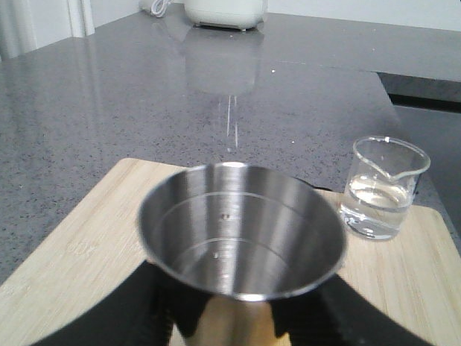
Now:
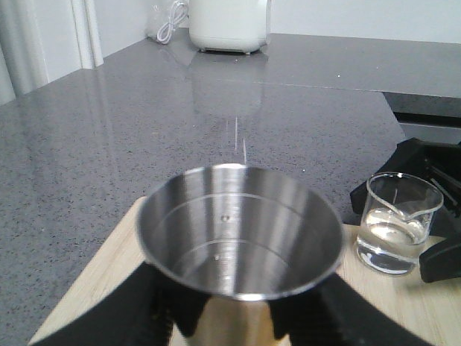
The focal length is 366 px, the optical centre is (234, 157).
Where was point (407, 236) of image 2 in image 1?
[391, 201]
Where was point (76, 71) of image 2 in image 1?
[66, 38]
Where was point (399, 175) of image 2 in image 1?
[386, 139]
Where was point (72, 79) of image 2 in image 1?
[61, 46]
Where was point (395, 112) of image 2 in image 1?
[390, 94]
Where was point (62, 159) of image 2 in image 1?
[46, 121]
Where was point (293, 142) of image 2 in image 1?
[283, 116]
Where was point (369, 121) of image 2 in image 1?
[361, 99]
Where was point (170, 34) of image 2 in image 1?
[164, 7]
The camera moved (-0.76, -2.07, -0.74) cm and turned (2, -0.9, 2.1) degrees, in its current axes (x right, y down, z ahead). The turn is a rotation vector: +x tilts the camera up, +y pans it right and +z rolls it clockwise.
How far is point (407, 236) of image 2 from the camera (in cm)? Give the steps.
In image 1: (391, 201)
Lens distortion: small
With the camera's turn undone = (391, 201) rotated by (-2, 0.9, -2.1) degrees = (400, 208)
Parallax in y = 208 - 236 = -28 px
Pixels from centre = 208 - 157 = 51 px
Depth = (focal length * move down - pixels from centre * move ahead) / parallax = (366 * (-2.07) - 51 * (-0.74)) / (-28) = (-757.62 - (-37.74)) / (-28) = -719.88 / (-28) = 25.7 cm
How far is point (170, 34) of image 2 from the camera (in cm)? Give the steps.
In image 1: (164, 7)
Lens distortion: small
With the camera's turn undone = (164, 7) rotated by (-2, 0.9, -2.1) degrees = (166, 25)
Parallax in y = 25 - 34 = -9 px, too small to triangulate
Estimated depth ≈ 105.2 cm
